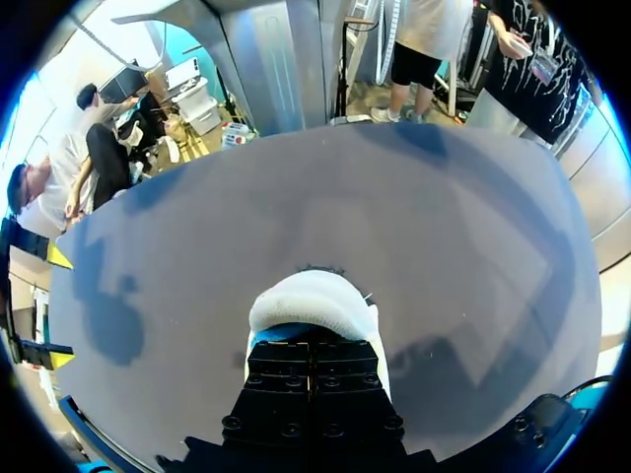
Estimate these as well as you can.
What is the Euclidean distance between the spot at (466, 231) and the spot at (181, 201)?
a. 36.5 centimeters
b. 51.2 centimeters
a.
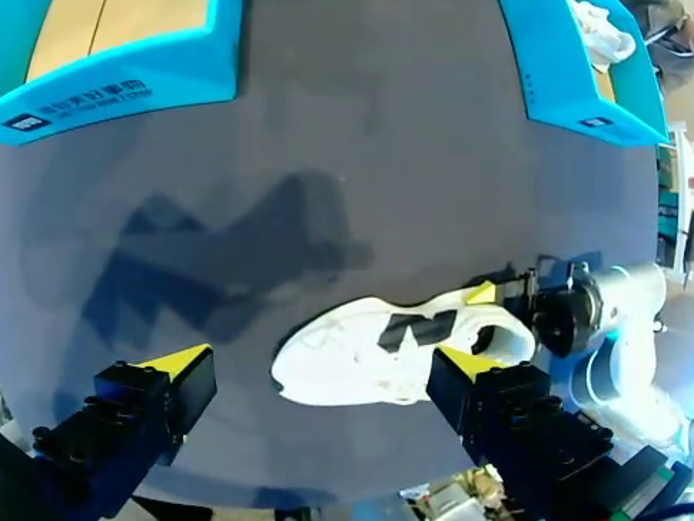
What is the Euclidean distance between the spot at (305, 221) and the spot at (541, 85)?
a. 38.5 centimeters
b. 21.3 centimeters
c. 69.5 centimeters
a.
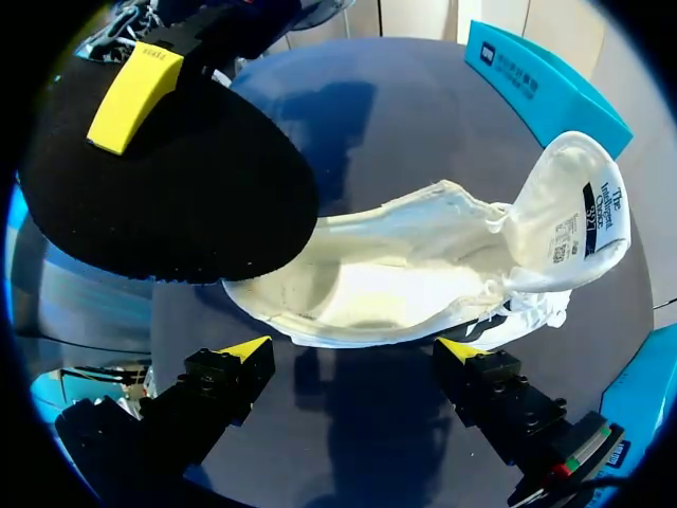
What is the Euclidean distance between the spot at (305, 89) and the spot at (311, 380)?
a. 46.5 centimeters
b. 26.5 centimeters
a.
